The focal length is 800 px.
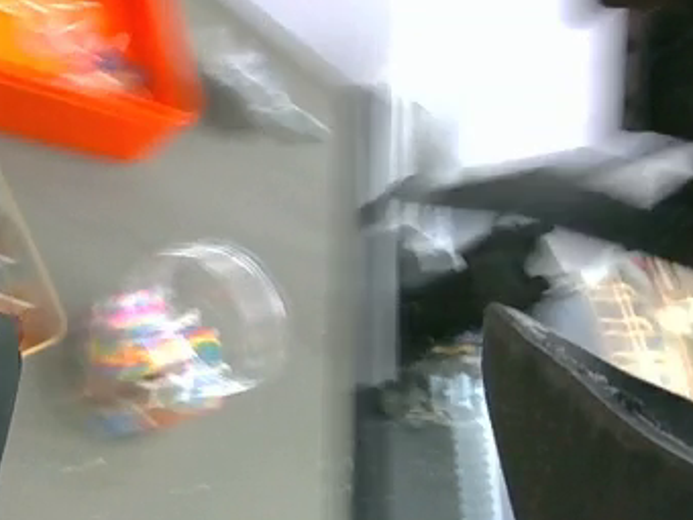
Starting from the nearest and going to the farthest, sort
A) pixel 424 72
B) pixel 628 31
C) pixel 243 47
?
pixel 628 31 < pixel 243 47 < pixel 424 72

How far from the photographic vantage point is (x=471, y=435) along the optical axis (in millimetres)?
700

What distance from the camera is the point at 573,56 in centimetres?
88.0

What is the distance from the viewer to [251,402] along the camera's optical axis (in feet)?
1.76

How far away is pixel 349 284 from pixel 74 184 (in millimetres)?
261

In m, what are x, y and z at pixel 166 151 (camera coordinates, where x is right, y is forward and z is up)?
(-0.136, 0.585, 0.081)

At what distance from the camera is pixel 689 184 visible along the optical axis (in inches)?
9.81

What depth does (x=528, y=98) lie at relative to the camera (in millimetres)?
925

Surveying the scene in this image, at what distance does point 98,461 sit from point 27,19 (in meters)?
0.31

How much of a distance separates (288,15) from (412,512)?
0.51 metres

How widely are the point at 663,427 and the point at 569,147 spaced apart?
926 mm

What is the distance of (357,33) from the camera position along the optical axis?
84.7 cm

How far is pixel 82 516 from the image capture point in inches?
16.08

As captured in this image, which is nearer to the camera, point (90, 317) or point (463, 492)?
point (90, 317)

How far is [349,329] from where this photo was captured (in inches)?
25.67

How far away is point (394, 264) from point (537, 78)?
0.31 meters

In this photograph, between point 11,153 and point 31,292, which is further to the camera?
point 11,153

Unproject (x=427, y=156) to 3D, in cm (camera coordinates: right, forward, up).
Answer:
(8.6, 88.9, 11.4)

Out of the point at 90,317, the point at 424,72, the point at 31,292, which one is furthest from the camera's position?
the point at 424,72

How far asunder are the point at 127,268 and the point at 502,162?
588 mm

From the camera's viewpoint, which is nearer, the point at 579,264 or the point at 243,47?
the point at 579,264

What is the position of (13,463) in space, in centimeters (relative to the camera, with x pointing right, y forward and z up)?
(-17.0, 39.3, -10.5)

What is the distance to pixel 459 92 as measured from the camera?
921 mm
